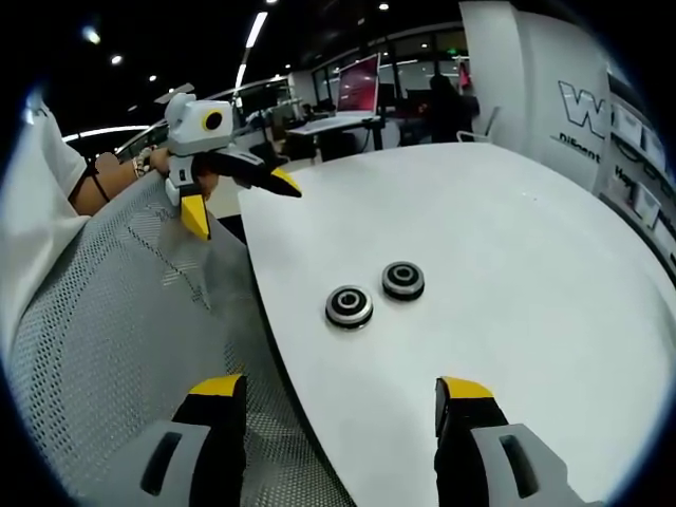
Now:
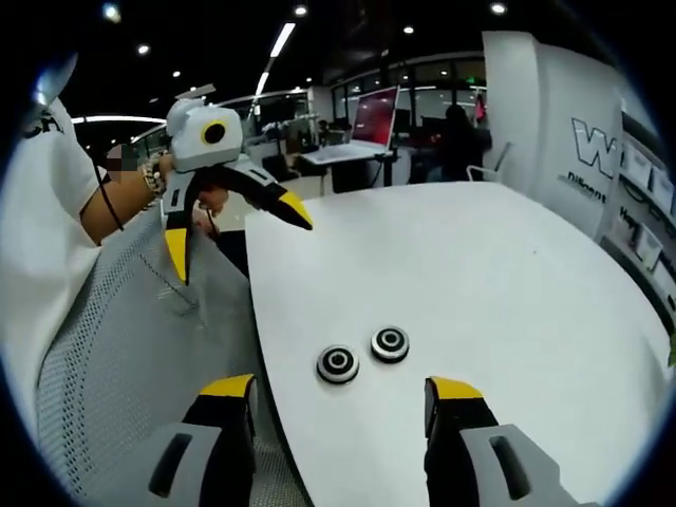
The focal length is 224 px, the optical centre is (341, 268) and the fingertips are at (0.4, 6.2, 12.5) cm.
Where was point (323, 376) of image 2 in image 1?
[333, 320]
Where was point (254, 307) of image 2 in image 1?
[253, 270]
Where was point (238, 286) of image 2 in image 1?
[236, 254]
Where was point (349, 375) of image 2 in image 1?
[362, 315]
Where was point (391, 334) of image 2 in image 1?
[403, 269]
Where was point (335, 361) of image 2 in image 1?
[345, 302]
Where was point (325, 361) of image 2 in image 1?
[335, 303]
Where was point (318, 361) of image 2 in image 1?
[327, 305]
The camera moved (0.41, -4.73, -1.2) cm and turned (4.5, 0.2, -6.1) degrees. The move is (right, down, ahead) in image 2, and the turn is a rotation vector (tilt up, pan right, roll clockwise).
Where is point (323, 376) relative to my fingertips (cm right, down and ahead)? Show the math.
Same point in image 1: (333, 320)
Lens distortion: too large to triangulate
Estimated depth ≈ 20.5 cm
Right of the camera ≈ -1.7 cm
Down from the camera ≈ 10.8 cm
Offset = (right, down, depth) − fingertips = (-1.7, 10.8, 20.5) − (0.4, 6.2, 12.5) = (-2.1, 4.6, 8.0) cm
Would the fingertips close on that exact spot? no
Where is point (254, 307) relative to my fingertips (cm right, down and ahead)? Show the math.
Same point in image 1: (253, 270)
Lens distortion: too large to triangulate
Estimated depth ≈ 29.8 cm
Right of the camera ≈ -12.4 cm
Down from the camera ≈ 5.6 cm
Offset = (right, down, depth) − fingertips = (-12.4, 5.6, 29.8) − (0.4, 6.2, 12.5) = (-12.8, -0.6, 17.3) cm
Would the fingertips close on that exact spot? no
